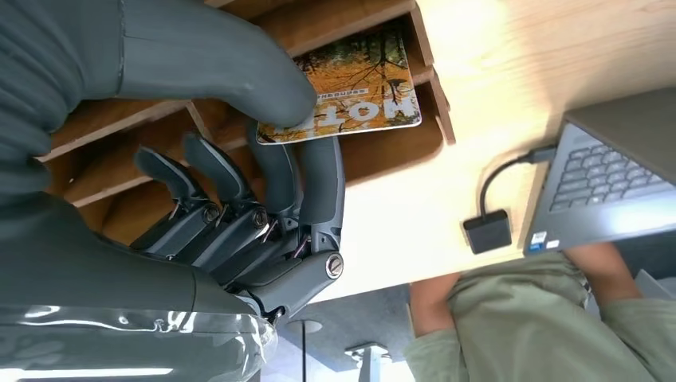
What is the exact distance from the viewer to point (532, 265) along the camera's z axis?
0.670 metres

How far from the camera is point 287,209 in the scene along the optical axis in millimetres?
163

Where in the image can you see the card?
[359,87]
